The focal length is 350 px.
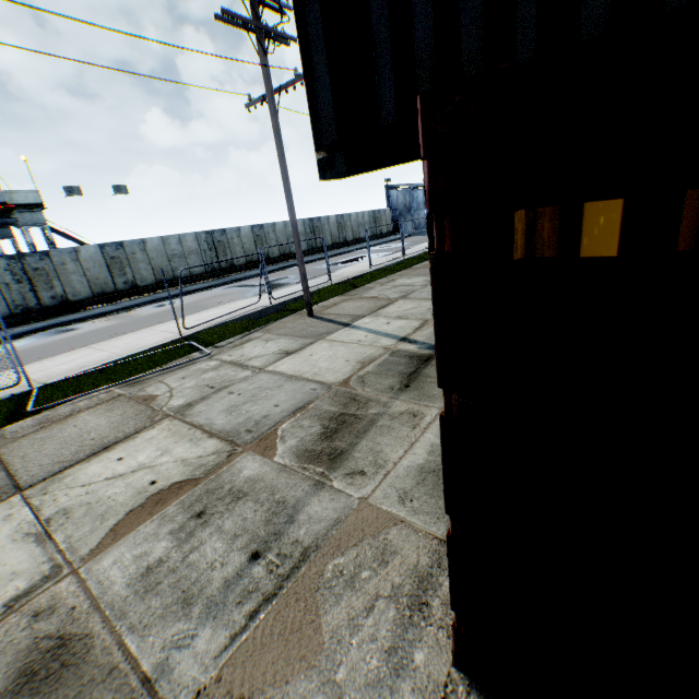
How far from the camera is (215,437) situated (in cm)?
509

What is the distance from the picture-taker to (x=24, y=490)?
178 inches

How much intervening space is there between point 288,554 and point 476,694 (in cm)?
167

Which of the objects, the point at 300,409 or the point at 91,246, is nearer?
the point at 300,409

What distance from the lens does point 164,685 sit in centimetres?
229

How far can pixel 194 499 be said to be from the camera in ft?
12.9

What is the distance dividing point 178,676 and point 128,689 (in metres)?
0.32

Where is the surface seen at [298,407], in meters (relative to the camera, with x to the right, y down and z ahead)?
(-0.81, 0.93, 5.58)

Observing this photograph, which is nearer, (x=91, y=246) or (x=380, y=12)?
(x=380, y=12)

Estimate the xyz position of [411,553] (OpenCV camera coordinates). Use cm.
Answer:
(52, 171, 294)

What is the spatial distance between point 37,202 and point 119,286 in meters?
7.41

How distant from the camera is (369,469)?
3988mm

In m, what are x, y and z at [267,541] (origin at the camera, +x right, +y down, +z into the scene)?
(-0.77, 1.78, 3.25)

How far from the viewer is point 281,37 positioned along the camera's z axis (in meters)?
9.04

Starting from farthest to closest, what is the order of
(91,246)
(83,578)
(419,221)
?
(419,221), (91,246), (83,578)

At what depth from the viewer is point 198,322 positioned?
12.6m

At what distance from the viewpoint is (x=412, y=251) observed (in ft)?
80.7

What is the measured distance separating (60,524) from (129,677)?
7.42 feet

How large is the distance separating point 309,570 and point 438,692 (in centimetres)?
122

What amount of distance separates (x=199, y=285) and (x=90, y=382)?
1649cm

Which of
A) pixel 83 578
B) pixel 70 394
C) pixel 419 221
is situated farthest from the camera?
pixel 419 221

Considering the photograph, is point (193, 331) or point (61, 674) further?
point (193, 331)

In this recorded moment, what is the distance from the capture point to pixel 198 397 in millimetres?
6520
